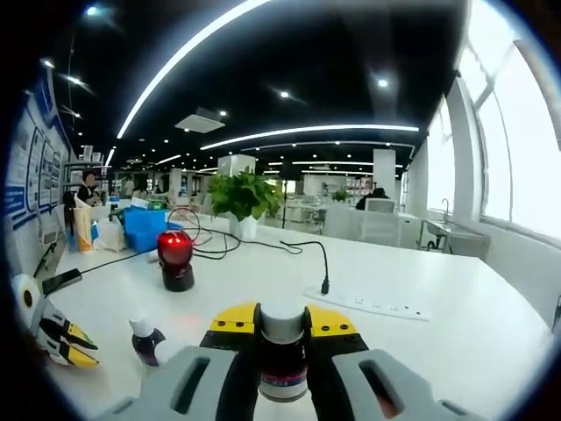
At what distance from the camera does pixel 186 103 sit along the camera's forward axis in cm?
285.1

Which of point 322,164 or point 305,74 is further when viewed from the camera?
point 322,164

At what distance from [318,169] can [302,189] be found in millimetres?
785

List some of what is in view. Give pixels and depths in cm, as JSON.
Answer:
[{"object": "red-lit scanner", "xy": [175, 260], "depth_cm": 34.4}, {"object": "medicine bottle", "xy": [284, 351], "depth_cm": 8.7}]

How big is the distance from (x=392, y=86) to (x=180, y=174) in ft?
18.548

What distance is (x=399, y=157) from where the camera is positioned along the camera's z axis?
4.838 meters

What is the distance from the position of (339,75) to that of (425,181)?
2921 millimetres

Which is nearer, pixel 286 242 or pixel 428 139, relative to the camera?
pixel 286 242

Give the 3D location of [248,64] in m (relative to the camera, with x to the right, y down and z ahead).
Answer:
(-0.579, -2.222, 1.980)

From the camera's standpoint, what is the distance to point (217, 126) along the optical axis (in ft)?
12.172

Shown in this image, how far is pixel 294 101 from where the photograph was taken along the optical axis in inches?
118.62

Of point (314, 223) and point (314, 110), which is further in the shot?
point (314, 223)

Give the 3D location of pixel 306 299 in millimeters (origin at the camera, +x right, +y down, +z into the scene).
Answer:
(41, 185, 382)

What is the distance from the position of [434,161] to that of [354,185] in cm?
248.3

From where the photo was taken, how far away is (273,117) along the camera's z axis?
3.691 metres

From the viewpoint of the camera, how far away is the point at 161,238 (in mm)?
337

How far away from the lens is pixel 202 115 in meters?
3.157

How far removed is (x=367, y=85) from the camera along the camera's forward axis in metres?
2.211
